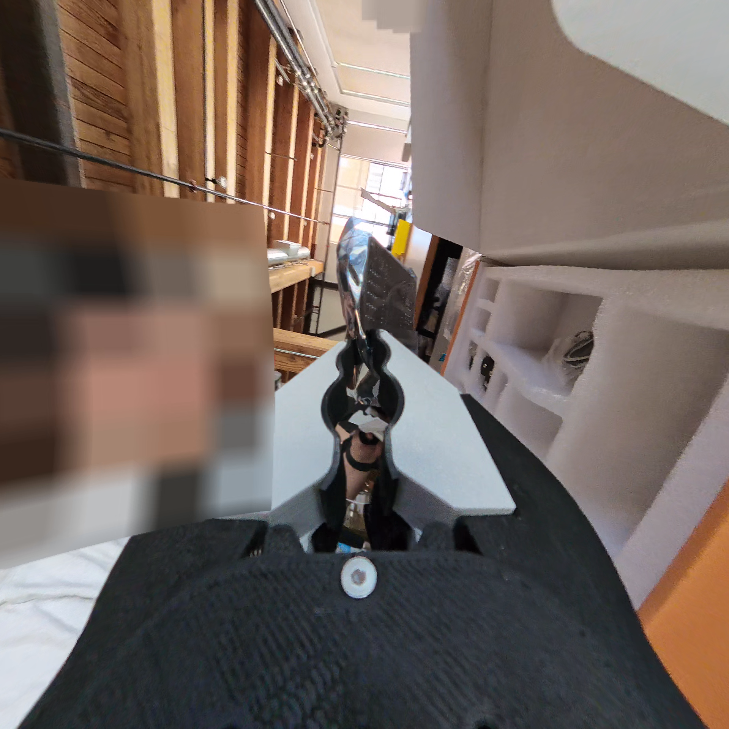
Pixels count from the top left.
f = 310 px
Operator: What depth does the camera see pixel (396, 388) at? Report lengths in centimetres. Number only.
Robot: 9.9
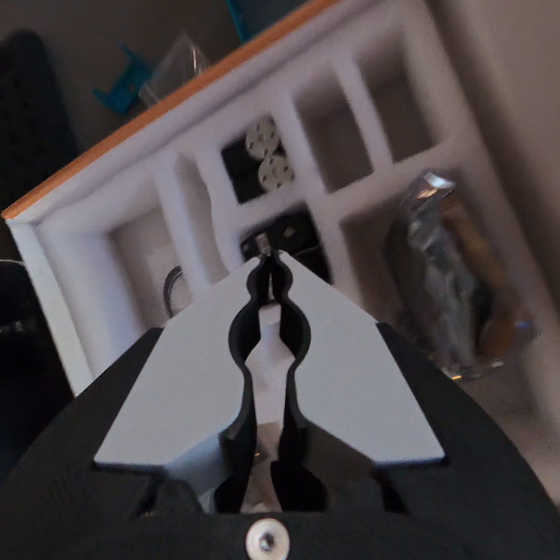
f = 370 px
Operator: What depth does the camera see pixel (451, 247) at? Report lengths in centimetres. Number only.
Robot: 15.5
